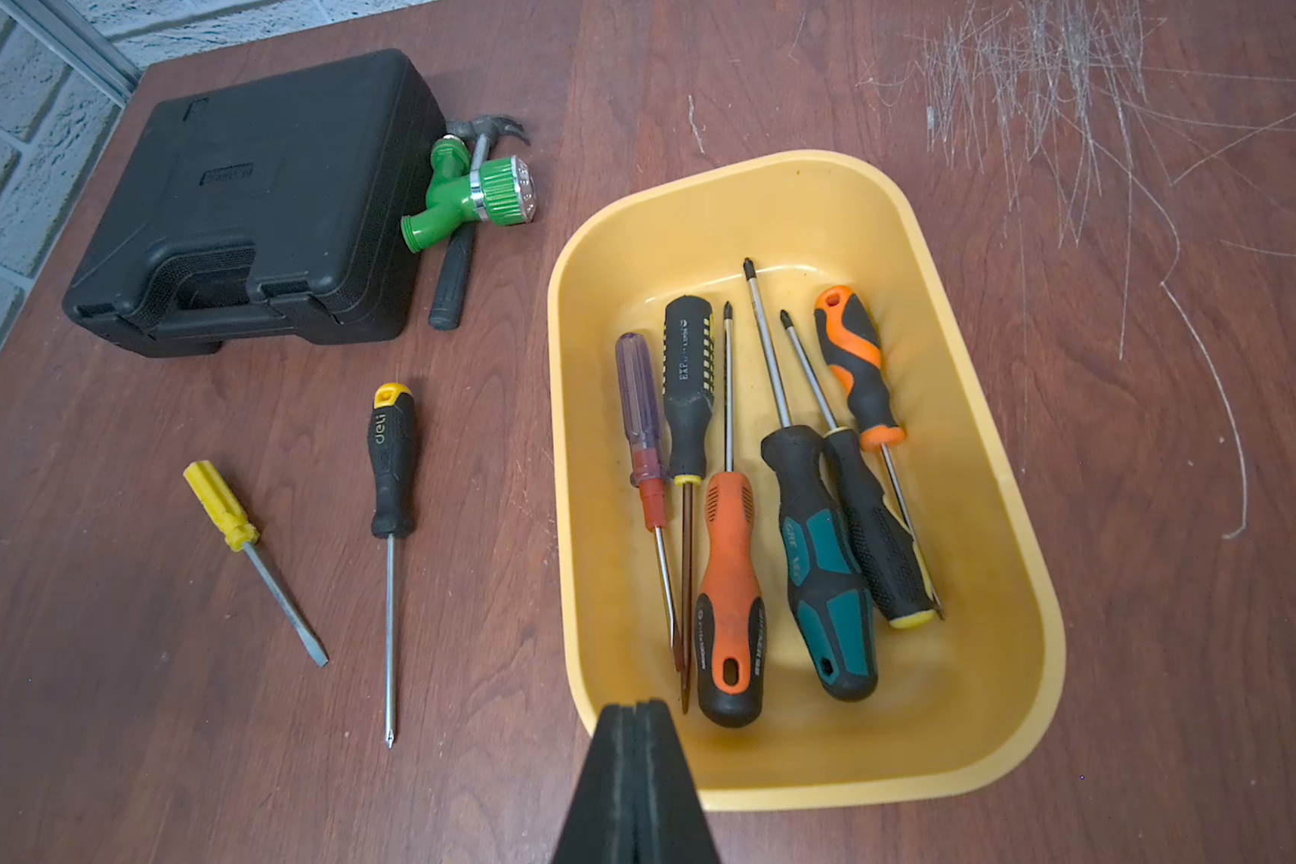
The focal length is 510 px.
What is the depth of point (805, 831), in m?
0.210
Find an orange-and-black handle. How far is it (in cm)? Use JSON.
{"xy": [845, 323], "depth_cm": 24.6}
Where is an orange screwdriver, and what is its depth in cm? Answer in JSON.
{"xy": [729, 606], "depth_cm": 21.4}
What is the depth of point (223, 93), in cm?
38.3
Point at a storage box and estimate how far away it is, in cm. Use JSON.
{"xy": [956, 716], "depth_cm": 18.6}
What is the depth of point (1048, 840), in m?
0.193
